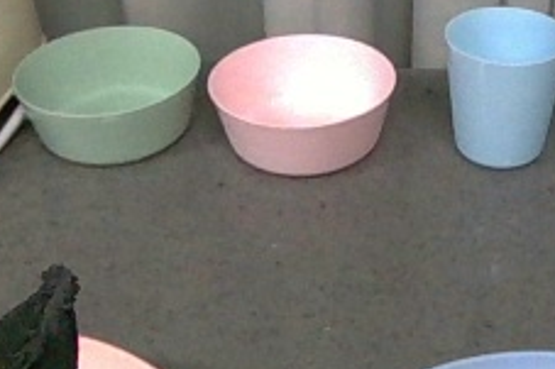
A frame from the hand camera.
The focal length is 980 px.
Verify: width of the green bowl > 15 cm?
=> No
